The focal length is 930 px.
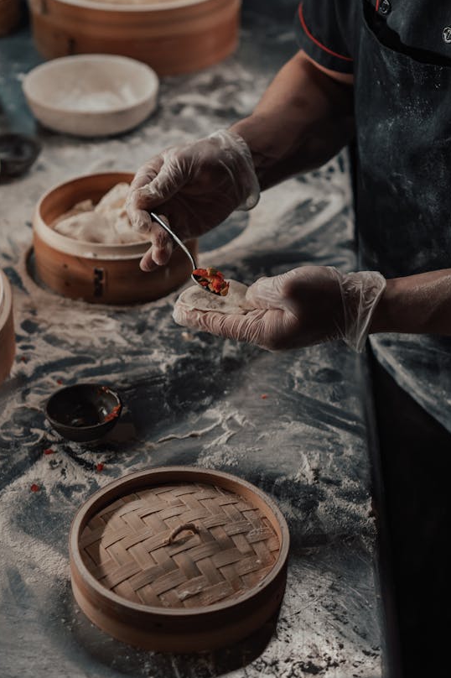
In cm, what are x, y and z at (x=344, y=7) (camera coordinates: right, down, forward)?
(31, -85, 237)

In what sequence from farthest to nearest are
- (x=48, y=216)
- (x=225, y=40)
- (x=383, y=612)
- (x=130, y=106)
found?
(x=225, y=40) > (x=130, y=106) > (x=48, y=216) > (x=383, y=612)

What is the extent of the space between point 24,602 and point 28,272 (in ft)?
3.80

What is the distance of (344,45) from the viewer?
243 centimetres

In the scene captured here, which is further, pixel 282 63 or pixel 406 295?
pixel 282 63

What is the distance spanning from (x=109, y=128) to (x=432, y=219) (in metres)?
1.48

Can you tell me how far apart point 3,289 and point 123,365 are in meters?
0.36

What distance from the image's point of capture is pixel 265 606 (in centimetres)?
167

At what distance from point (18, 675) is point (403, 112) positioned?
145cm

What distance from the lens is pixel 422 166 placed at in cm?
215

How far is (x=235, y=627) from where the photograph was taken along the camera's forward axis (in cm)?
164

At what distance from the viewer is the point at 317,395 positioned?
230 cm

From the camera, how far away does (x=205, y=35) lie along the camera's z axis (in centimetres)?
371

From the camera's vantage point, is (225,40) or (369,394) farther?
(225,40)

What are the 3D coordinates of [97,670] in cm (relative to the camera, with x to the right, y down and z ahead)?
(-22, 58, 164)

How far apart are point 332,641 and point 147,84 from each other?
2.36 meters

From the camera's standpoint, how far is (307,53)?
8.24 ft

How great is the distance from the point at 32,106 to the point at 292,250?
44.9 inches

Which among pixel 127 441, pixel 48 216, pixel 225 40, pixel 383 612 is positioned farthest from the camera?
pixel 225 40

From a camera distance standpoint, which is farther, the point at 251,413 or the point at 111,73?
the point at 111,73

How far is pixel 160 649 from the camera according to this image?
1.66 m

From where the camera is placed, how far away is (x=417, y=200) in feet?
7.24

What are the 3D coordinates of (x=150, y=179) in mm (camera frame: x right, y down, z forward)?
(-187, -396, 2295)
